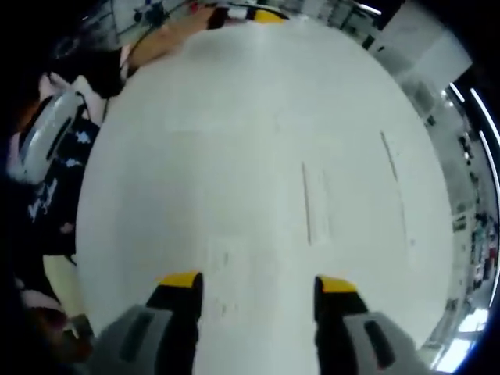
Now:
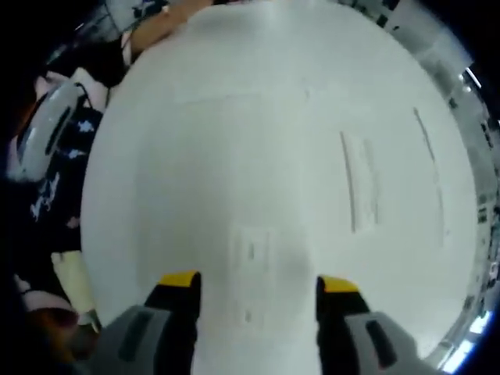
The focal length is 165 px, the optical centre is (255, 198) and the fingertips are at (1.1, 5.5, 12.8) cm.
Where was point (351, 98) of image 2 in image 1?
[317, 129]
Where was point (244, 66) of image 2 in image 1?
[227, 97]
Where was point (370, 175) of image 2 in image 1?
[326, 197]
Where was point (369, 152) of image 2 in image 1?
[326, 180]
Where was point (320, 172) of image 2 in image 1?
[282, 195]
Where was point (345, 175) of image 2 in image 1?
[303, 198]
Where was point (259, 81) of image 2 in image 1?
[238, 114]
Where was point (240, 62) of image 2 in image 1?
[223, 93]
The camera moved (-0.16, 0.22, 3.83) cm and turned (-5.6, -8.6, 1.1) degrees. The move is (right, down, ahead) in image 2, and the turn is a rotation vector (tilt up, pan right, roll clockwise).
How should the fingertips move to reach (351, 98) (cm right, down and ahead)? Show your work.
In image 1: (317, 129)
Lens distortion: too large to triangulate
Estimated depth ≈ 15.5 cm
Right of the camera ≈ 12.2 cm
Down from the camera ≈ -12.9 cm
From the fingertips = (right, down, depth) - fingertips = (12.2, -12.9, 15.5) - (1.1, 5.5, 12.8) = (11.1, -18.4, 2.7) cm
Between the fingers? no
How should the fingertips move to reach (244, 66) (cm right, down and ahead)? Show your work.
In image 1: (227, 97)
Lens distortion: too large to triangulate
Estimated depth ≈ 15.4 cm
Right of the camera ≈ -1.3 cm
Down from the camera ≈ -16.2 cm
From the fingertips = (right, down, depth) - fingertips = (-1.3, -16.2, 15.4) - (1.1, 5.5, 12.8) = (-2.4, -21.7, 2.6) cm
Between the fingers? no
